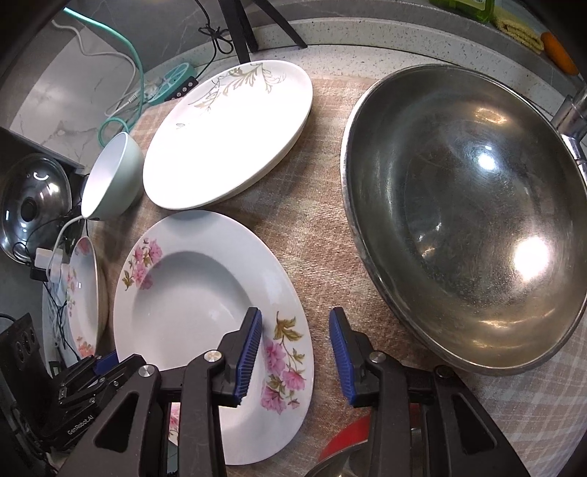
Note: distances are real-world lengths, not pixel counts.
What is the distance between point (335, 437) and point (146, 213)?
10.43 inches

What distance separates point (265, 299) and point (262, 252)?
0.091ft

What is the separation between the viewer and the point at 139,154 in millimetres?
193

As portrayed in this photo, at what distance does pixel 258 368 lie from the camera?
13.5cm

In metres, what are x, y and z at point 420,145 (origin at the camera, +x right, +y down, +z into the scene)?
(0.063, -0.055, 0.092)

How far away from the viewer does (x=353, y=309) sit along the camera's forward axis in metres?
0.133

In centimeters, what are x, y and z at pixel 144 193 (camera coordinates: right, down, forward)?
(-18.0, -7.4, 22.0)

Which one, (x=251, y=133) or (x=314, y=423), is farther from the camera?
(x=251, y=133)

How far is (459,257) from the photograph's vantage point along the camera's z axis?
0.321 ft

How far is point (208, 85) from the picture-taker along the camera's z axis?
0.645 ft

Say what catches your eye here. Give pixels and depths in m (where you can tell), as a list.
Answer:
- tripod [245, 29]
- pale green bowl [113, 176]: 0.160 m
- large steel bowl [469, 228]: 0.098 m
- pot lid [33, 205]

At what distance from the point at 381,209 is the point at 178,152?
220 mm

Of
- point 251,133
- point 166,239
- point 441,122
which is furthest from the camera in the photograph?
point 251,133

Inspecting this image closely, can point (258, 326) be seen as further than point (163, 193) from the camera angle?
No

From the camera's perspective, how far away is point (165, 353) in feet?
0.550

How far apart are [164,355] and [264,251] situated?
0.466ft

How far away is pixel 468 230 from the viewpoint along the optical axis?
9.8cm

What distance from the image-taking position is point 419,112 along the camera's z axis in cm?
8.4
